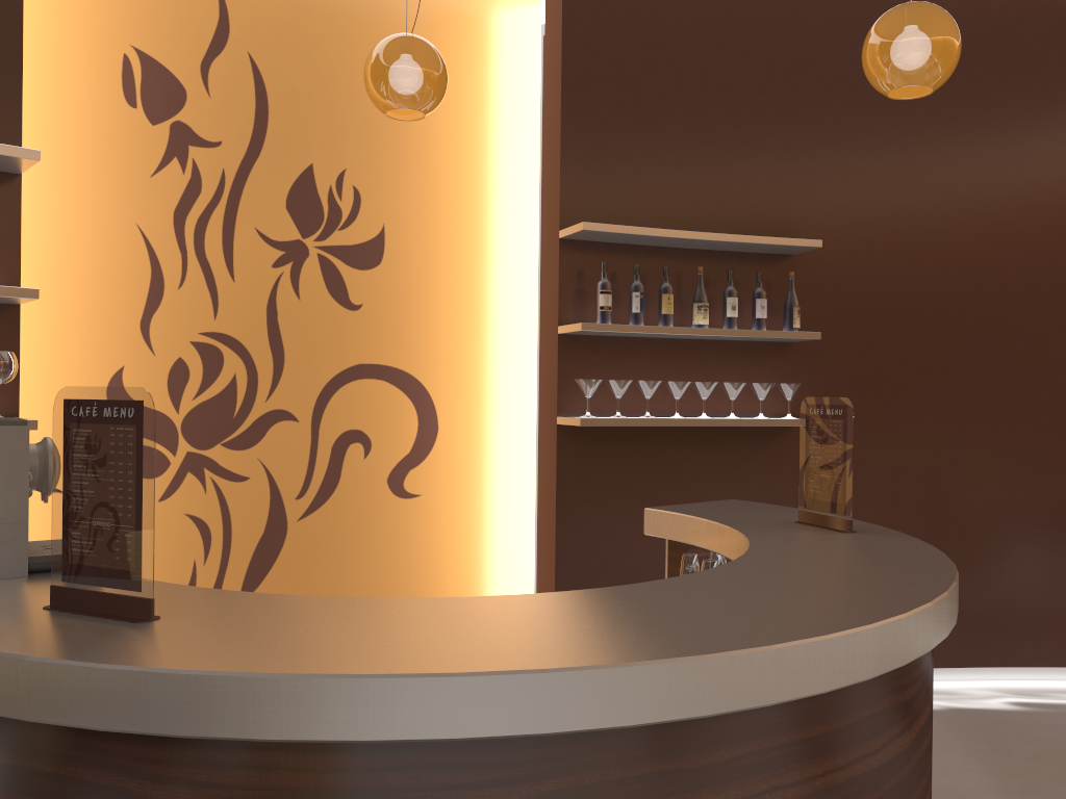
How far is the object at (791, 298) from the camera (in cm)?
456.8
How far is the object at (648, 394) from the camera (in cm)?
434.6
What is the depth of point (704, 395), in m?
4.38
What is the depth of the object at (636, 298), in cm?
430.8
